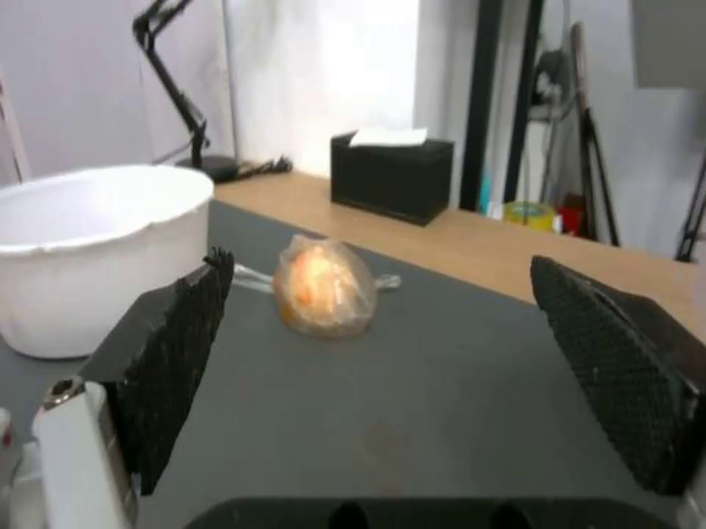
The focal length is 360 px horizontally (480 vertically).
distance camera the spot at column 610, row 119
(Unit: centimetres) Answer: 225.6 centimetres
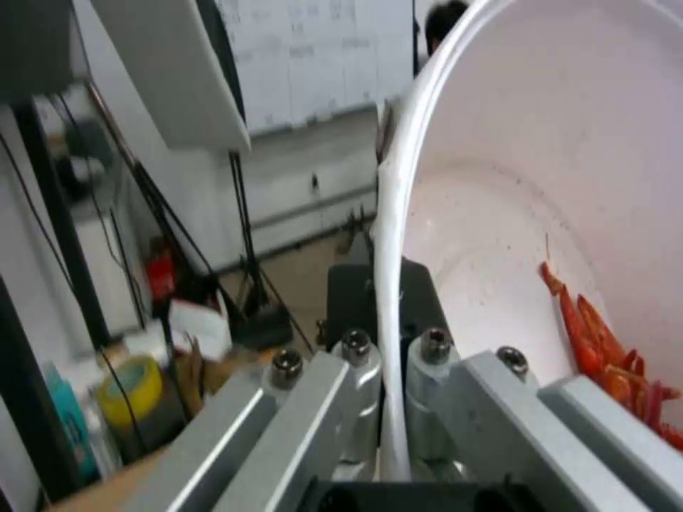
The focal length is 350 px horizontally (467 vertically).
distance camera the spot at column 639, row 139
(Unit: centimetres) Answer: 20.2 centimetres
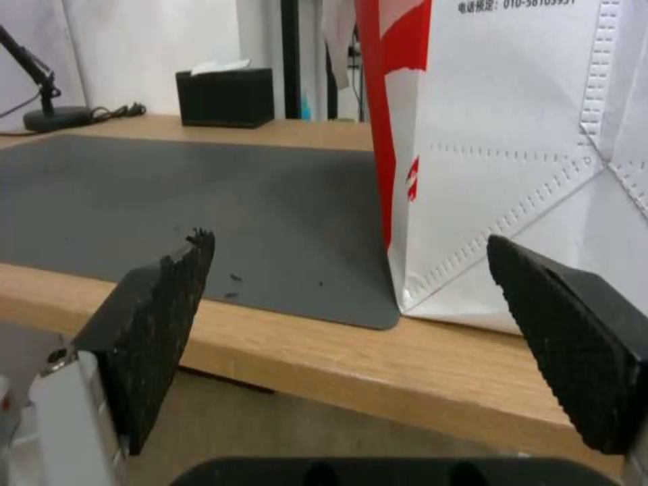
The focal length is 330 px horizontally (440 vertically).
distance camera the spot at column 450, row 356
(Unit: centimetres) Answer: 24.8 centimetres
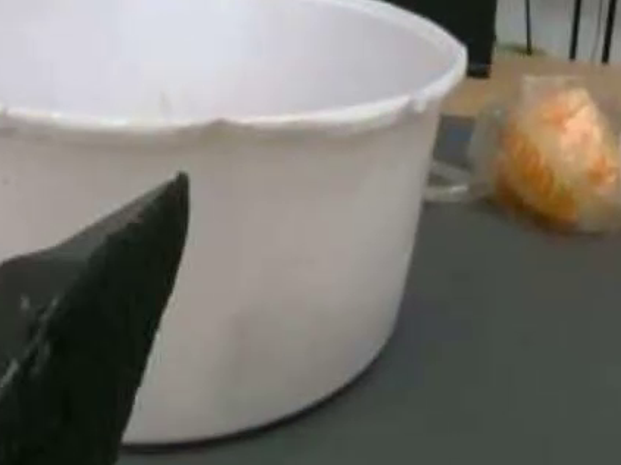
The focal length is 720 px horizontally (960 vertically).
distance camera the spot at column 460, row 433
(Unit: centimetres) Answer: 26.5 centimetres
